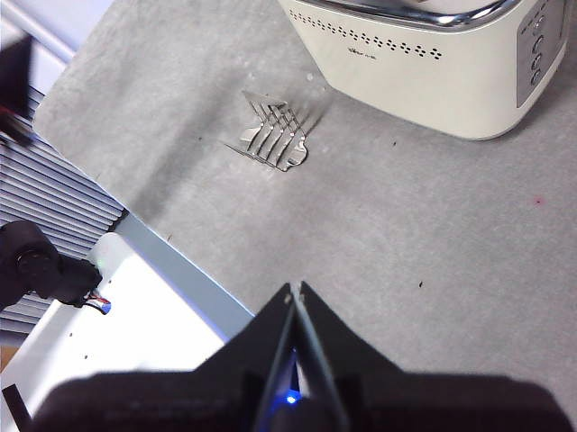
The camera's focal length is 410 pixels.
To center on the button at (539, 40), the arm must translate right.
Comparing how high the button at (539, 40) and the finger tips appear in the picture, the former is higher.
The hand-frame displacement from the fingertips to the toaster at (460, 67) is 12.6 cm to the right, 6.4 cm up and 22.9 cm forward.
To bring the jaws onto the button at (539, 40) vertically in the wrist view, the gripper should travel 8.4 cm up.
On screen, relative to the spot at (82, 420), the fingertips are higher.
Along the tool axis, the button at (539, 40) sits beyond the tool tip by 23.8 cm.
